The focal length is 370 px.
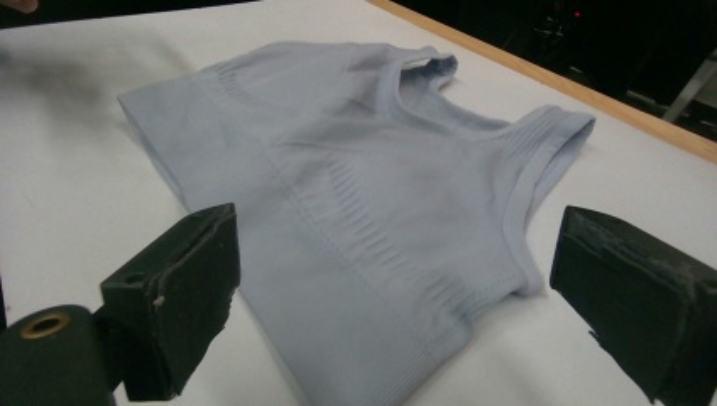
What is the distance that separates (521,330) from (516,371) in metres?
0.024

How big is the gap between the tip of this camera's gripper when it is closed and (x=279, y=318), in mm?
103

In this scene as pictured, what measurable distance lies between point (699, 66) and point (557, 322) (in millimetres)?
1868

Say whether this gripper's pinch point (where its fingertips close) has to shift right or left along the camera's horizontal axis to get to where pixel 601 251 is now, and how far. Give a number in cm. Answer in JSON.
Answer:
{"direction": "right", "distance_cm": 4.2}

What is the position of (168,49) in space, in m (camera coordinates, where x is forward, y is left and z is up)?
(0.416, 0.216, 0.174)

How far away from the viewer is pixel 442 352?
0.586ft

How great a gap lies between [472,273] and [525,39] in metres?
1.652

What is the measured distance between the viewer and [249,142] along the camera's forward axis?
0.255 m

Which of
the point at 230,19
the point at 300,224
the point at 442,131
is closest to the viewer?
the point at 300,224

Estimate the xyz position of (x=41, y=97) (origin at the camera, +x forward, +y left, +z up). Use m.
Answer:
(0.323, 0.280, 0.093)

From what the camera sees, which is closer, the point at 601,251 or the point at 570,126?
the point at 601,251

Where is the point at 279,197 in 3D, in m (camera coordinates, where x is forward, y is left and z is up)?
(0.226, 0.048, 0.003)

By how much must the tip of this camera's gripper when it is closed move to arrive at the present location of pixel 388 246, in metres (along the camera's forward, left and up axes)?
(0.105, -0.009, -0.019)

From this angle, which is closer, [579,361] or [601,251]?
[601,251]

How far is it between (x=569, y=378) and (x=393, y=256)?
106 millimetres

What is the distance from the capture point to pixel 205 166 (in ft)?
0.838

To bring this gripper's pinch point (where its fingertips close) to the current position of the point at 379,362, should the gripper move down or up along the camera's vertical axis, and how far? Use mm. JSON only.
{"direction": "down", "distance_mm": 68}

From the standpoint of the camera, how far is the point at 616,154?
0.335 meters

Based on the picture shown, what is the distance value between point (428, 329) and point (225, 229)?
0.439 feet

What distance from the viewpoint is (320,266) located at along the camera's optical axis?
0.204m

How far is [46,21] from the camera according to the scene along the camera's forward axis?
464 millimetres

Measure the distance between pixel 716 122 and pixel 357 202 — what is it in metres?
1.994

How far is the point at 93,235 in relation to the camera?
220 millimetres

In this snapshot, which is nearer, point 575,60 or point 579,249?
point 579,249

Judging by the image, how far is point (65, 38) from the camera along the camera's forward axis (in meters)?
0.411

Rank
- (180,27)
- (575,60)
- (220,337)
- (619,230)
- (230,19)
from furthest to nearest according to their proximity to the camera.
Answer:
1. (575,60)
2. (230,19)
3. (180,27)
4. (220,337)
5. (619,230)

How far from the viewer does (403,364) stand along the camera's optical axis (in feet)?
0.562
